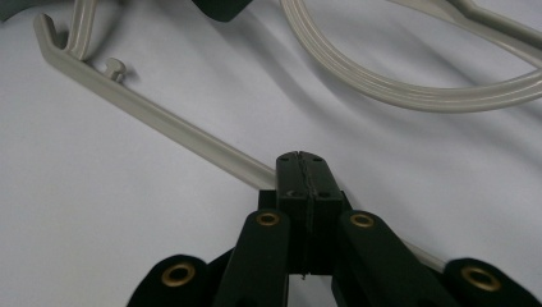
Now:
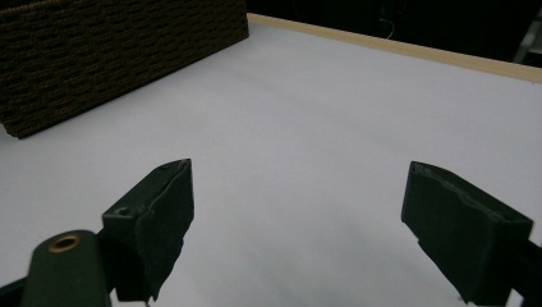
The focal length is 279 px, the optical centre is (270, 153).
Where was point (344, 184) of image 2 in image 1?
[510, 166]
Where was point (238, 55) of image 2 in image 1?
out of view
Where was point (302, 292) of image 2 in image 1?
out of view
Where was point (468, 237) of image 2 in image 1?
on the gripper
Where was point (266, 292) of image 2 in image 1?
out of view
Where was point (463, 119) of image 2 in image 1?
out of view
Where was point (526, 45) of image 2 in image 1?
out of view
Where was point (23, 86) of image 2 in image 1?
out of view
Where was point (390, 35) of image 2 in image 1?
out of view
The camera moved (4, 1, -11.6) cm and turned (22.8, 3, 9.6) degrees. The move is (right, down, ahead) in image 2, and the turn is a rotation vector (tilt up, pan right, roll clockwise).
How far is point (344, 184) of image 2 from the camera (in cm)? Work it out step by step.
In image 1: (510, 166)
Lens distortion: small
Without the rotation = (510, 166) rotated by (-22.8, -3, -9.6) degrees = (510, 239)
Shift in x = 510 - 344 = 166 px
Pixels from centre = 510 - 270 = 240 px
Depth = (focal length * move right - pixels from centre * move ahead) / shift = (279 * 4 - 240 * (-11.6)) / 166 = (1116 - (-2784)) / 166 = 3900 / 166 = 23.5 cm
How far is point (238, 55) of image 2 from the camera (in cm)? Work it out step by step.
In image 1: out of view, so can't triangulate
Estimated depth ≈ 45.7 cm
